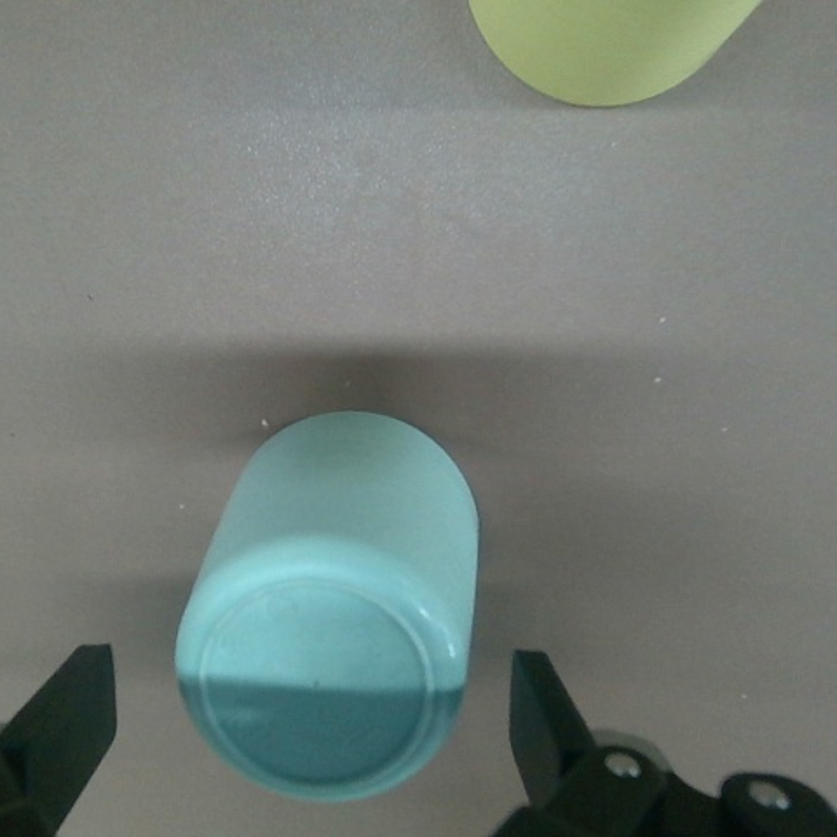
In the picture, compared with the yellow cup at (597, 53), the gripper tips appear lower.
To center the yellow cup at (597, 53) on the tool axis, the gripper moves 65 millimetres to the right and 145 millimetres up.
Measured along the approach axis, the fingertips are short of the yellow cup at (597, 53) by 6 millimetres.
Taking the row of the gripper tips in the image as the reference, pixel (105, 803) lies below it.
